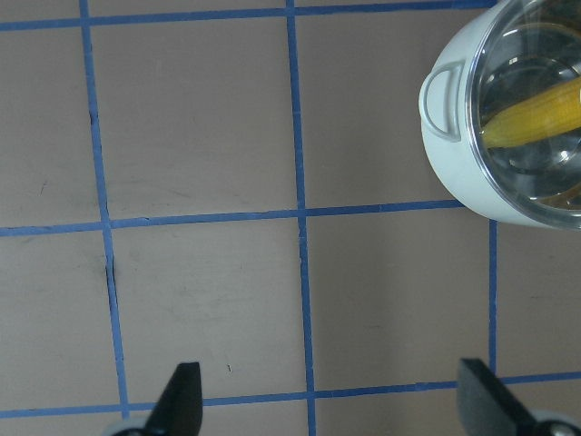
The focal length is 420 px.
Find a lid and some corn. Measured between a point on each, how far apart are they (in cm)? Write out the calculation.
Lid: at (523, 95), depth ≈ 47.3 cm
Corn: at (549, 113), depth ≈ 43.1 cm
Offset across the image ≈ 3.1 cm
Depth offset = 47.3 - 43.1 = 4.2 cm
Distance = sqrt(offset across the image^2 + depth offset^2) = sqrt(3.1^2 + 4.2^2) = 5.2 cm
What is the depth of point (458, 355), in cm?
54.5
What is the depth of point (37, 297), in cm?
52.1
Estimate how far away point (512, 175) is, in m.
0.477
